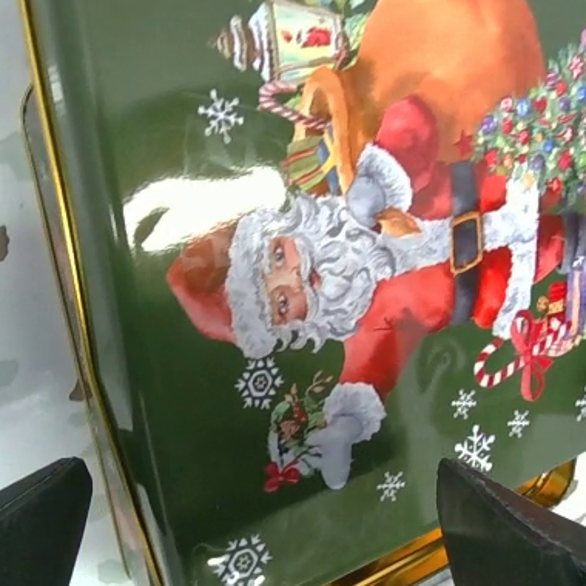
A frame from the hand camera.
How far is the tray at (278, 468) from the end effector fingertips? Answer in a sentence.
The distance from the fingertips to the tray at (278, 468) is 0.9 cm.
